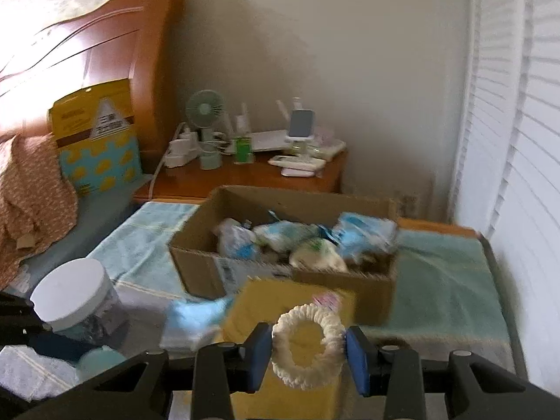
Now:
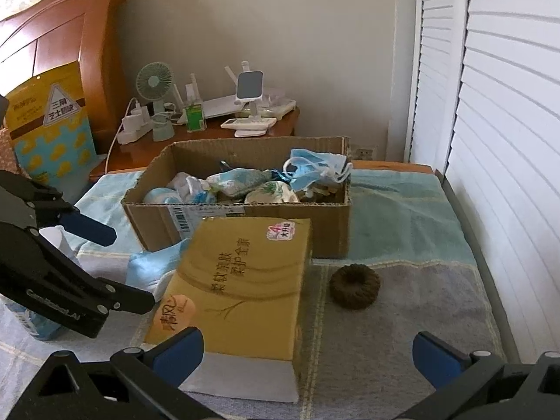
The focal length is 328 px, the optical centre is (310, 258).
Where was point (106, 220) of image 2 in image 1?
[148, 252]
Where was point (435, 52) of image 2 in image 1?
[486, 105]
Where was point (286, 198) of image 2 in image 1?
[332, 262]
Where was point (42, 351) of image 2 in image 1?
[72, 376]
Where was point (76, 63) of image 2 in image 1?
[127, 80]
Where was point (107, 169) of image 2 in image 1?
[152, 193]
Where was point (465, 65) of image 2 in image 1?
[517, 130]
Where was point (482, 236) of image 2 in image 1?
[518, 311]
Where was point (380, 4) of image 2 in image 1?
[433, 49]
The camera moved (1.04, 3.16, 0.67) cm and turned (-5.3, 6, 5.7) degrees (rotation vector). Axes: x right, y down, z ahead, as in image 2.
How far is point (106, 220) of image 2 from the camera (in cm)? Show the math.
Same point in image 1: (148, 252)
Lens distortion: too large to triangulate
Estimated depth: about 38.8 cm
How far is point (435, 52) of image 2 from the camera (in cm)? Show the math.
Same point in image 1: (486, 105)
Lens distortion: too large to triangulate
Estimated depth: about 56.6 cm
